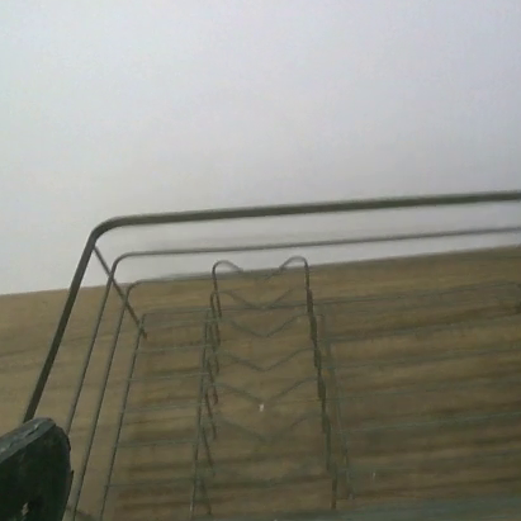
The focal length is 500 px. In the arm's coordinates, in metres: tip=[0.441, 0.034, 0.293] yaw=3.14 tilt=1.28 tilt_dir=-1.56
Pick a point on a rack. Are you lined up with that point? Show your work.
Rack: at (320, 374)
Going straight down, the gripper lands: below the picture
Gap right in the picture ≈ 0.010 m
Gap up in the picture ≈ 0.216 m
Picture right, in the arm's axes = (cos(yaw), sin(yaw)) = (cos(3.14), sin(3.14)) = (-1.000, 0.002)
Picture up, in the arm's axes = (-sin(yaw), cos(yaw)) = (-0.002, -1.000)
Move = gap right × picture right + gap up × picture up = 0.010 × (-1.000, 0.002) + 0.216 × (-0.002, -1.000) = (-0.010, -0.216) m
New position = tip + move = (0.441, 0.034) + (-0.010, -0.216) = (0.431, -0.182) m
Length of the move = √((-0.010)² + (-0.216)²) = 0.216 m
Lined up (within 0.02 m)? 0.216 ≥ 0.02, so no
